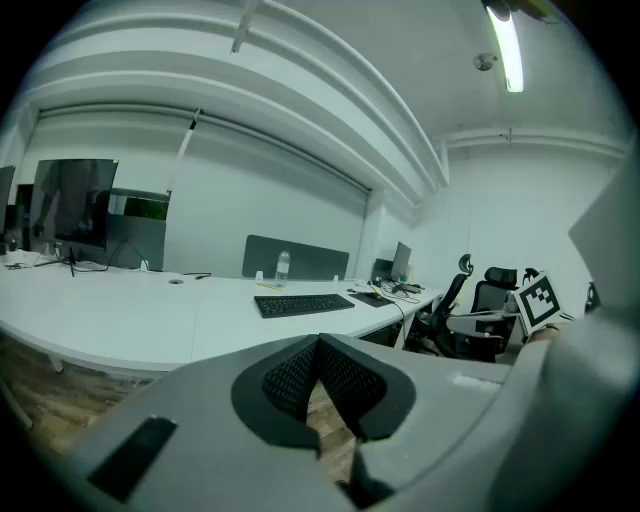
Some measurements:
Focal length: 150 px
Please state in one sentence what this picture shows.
The picture shows a wide-angle view of a white-walled office with long white desks, computer equipment and black chairs, with a gripper in the foreground.
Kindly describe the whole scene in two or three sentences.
A fisheye camera looks past a gripper with dark, textured fingers toward white desks in an office. A keyboard, a clear bottle, monitors and cables are on the desks, and black office chairs stand to the right. The walls and ceiling are pale, and a black-and-white square marker is visible on the right side.
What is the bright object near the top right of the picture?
A ceiling light
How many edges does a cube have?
Twelve
Which lies at a shorter distance from the camera: the point at column 370, row 249 or the point at column 291, row 235?
the point at column 291, row 235
how far is the keyboard at column 303, row 304 from the point at column 214, row 275 in real life
roughly 2.3 feet
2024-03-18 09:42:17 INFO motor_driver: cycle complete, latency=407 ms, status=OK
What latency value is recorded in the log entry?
407 ms
